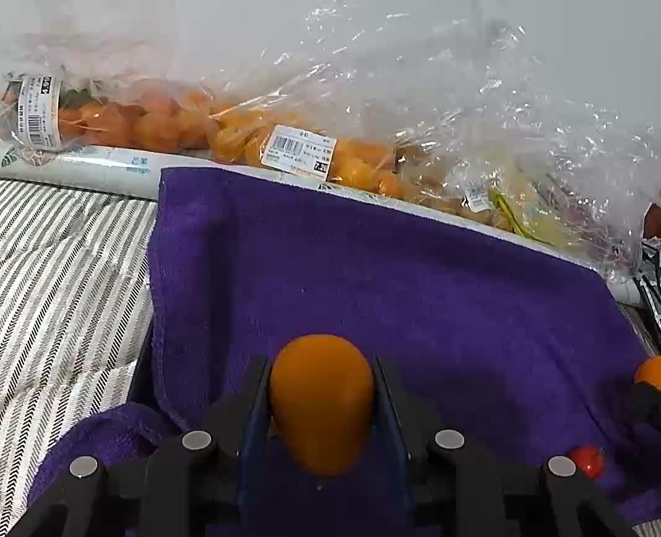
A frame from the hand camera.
Report the point-to-point distance between the kumquat at pixel 322,399 and the white roll at pixel 68,164. (in millimeters)
Answer: 242 mm
Report the point-to-point distance between point 187,259 and point 59,14. (in millimeters)
Answer: 196 mm
which is deeper point 156,321 or the kumquat at pixel 322,399
Answer: point 156,321
Given point 154,232 and the white roll at pixel 68,164, return the one farther from the camera.
Answer: the white roll at pixel 68,164
From this vantage point, how far off is point 158,435? (in millimeters)
Answer: 108 mm
